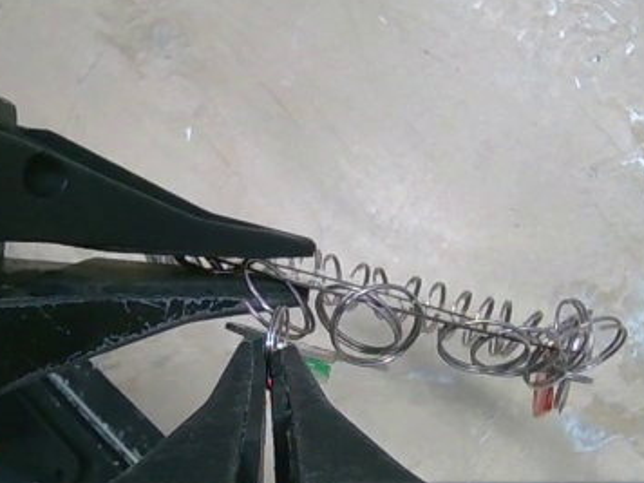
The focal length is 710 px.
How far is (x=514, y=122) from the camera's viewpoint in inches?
13.78

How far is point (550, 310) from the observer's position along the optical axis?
1.083 ft

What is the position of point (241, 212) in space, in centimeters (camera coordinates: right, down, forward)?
(-4.5, -1.6, 39.4)

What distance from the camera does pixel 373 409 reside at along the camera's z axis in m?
0.349

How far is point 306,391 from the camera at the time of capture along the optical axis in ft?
0.369

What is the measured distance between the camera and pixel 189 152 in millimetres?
411

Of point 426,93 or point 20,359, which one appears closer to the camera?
point 20,359

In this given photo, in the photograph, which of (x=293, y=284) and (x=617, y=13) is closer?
(x=293, y=284)

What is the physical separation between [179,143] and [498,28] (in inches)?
7.23

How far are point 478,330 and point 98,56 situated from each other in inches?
13.52

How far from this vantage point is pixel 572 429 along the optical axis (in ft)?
1.041

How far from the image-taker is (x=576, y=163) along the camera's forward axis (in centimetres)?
33.7

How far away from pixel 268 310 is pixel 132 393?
0.263 m

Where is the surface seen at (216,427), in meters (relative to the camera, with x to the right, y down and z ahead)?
(-0.015, 0.026, 0.095)

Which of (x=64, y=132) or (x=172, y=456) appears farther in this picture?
(x=64, y=132)

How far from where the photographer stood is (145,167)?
0.421 meters

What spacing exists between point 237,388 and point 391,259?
0.823ft

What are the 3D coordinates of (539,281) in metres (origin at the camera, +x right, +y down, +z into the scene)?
(0.100, 0.019, 0.333)

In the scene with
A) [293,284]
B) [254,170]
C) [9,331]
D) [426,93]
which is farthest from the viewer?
[254,170]

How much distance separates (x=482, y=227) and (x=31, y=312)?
25.9 centimetres

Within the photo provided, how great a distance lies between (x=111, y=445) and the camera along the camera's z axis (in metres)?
0.401

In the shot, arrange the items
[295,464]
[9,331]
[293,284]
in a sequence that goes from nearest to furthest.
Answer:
[295,464]
[9,331]
[293,284]

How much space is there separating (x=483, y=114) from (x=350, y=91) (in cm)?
7.2
